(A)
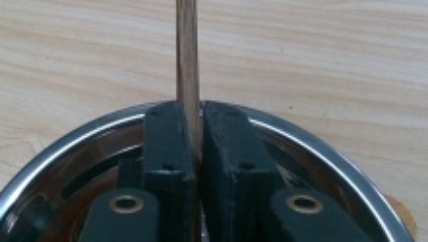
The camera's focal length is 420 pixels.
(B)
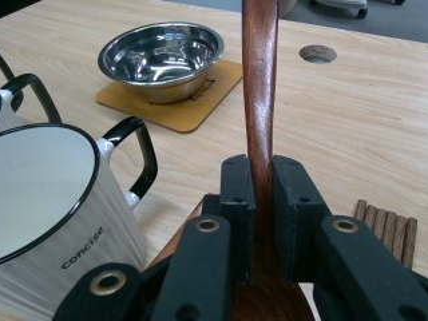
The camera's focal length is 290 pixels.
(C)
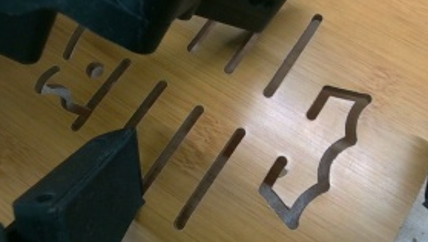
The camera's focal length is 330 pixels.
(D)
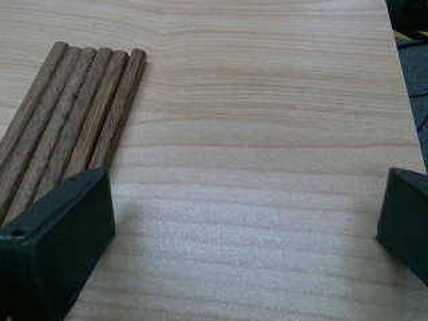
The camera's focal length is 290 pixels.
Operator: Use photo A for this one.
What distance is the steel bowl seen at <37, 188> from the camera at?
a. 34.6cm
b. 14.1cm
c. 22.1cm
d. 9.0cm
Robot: b
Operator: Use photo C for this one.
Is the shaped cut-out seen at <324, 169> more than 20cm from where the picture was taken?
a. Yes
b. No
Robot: b
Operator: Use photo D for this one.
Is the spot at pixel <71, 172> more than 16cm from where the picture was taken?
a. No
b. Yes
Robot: a
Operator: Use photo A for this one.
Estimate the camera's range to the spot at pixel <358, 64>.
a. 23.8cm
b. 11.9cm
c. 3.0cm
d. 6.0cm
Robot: a
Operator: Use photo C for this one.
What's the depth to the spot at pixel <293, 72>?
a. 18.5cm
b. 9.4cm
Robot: b
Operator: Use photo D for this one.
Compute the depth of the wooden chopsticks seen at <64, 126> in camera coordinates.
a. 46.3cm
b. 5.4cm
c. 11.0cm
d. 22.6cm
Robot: c
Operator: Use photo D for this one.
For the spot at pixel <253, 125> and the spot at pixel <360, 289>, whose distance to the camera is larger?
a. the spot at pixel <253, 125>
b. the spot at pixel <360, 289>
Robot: a
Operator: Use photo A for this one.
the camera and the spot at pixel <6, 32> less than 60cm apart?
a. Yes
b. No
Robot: a
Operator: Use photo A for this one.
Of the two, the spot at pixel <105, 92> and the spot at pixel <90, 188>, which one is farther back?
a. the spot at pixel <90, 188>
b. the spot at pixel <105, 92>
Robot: b
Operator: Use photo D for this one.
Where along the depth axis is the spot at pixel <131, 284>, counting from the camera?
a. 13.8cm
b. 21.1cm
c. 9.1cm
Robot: c
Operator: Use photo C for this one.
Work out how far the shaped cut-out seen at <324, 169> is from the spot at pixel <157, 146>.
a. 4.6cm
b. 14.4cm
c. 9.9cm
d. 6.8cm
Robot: a
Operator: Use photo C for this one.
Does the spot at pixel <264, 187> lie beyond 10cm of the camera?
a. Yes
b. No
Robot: b
